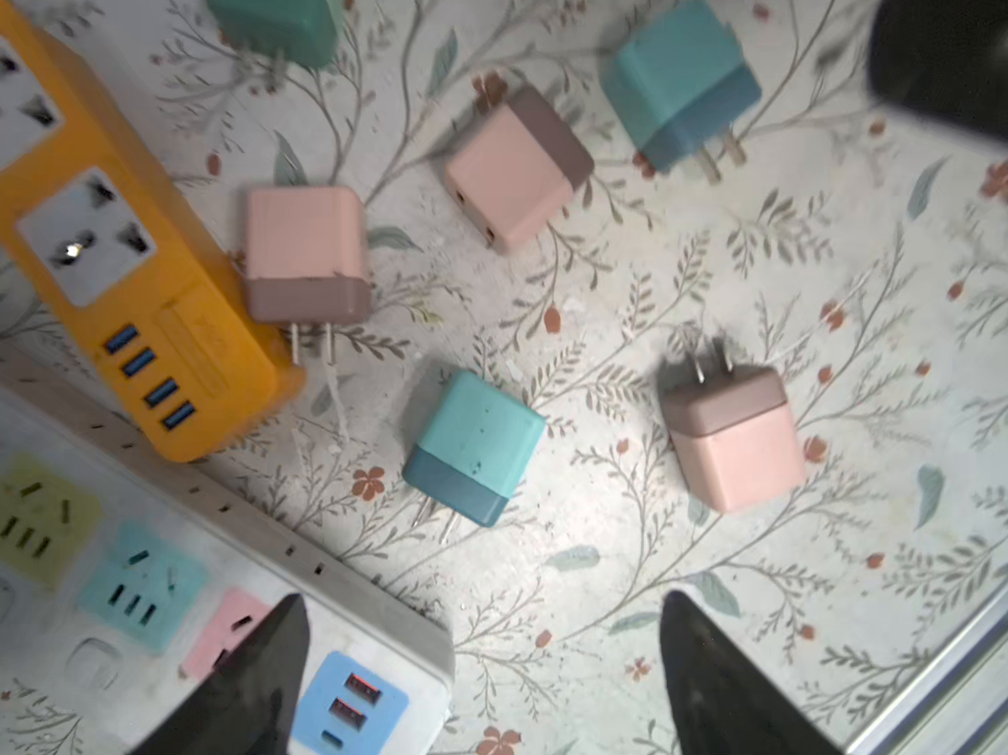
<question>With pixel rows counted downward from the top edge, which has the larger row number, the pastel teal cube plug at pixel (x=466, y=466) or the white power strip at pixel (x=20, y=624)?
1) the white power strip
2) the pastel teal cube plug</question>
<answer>1</answer>
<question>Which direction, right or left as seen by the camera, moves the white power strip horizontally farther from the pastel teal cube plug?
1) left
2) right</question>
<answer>1</answer>
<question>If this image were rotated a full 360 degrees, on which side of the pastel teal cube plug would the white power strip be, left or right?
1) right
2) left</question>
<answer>2</answer>
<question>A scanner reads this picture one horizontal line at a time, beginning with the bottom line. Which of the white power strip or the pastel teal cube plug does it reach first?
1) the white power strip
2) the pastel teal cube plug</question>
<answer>1</answer>
